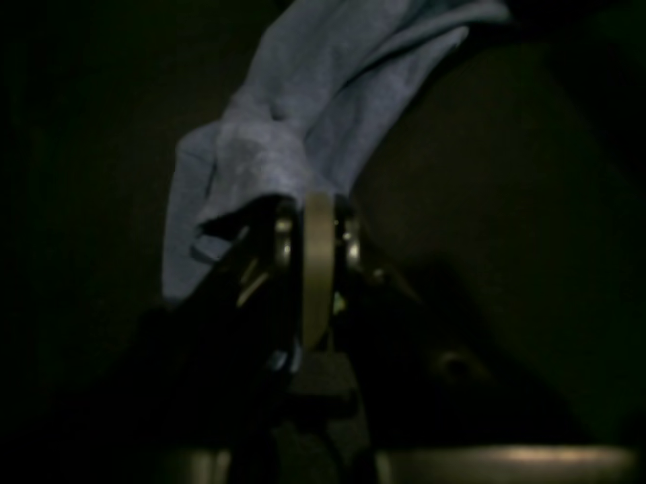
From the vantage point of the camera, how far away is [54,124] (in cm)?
29.4

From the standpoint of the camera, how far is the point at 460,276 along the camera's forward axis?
0.266 meters

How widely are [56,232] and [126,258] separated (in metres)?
0.058

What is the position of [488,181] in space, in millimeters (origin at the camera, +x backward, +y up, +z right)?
(-295, 48, 131)

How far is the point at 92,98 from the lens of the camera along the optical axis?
305 mm

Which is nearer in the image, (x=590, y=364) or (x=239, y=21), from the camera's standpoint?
(x=590, y=364)

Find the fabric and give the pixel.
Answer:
(305, 107)

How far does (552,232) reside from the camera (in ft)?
0.927

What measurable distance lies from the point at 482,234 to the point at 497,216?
0.022 meters

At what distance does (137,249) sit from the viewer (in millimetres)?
260

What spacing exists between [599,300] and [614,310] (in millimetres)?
12

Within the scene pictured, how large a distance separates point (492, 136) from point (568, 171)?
0.066 m

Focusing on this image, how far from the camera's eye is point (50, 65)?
0.316 meters

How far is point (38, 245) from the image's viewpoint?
25.7 cm

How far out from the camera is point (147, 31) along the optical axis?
0.335 m

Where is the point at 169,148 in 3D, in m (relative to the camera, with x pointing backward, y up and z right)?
(-0.292, 0.075, -0.124)

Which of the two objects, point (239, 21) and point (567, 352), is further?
point (239, 21)
